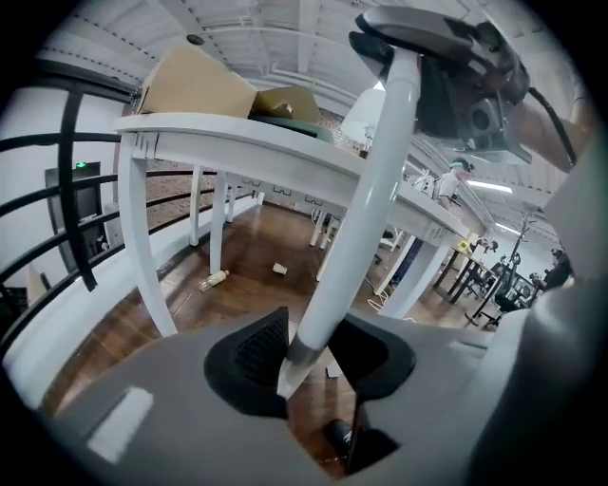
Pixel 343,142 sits 270cm from the camera.
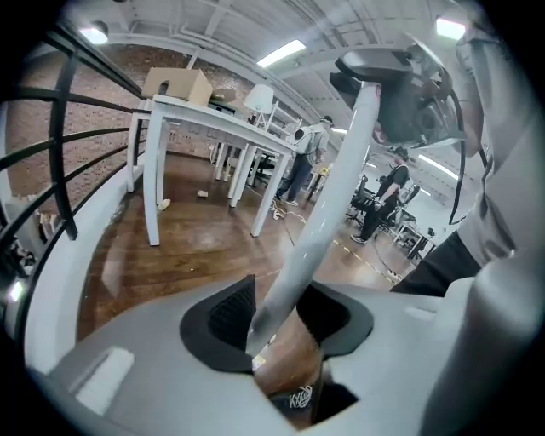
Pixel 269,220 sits 147cm from the camera.
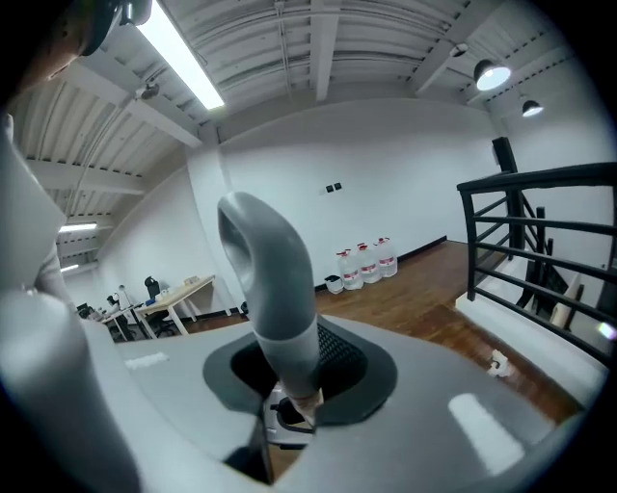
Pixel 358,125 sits 175cm from the camera.
